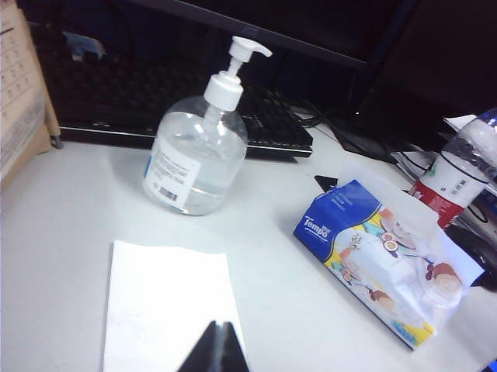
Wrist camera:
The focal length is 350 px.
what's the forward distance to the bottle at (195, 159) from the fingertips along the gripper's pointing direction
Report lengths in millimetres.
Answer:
212 millimetres
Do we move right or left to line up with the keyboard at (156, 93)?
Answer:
Left
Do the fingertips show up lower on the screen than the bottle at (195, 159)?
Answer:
Yes
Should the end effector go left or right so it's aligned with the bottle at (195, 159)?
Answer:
Left
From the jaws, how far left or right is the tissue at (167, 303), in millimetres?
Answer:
Left 56 millimetres
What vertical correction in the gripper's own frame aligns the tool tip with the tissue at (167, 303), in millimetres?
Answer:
Down 121 millimetres
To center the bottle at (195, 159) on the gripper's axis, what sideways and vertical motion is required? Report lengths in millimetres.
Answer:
Left 44 millimetres / down 47 millimetres
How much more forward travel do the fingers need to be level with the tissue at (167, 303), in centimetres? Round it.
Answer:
12 centimetres
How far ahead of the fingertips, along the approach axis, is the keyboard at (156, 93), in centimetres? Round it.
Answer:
37 centimetres
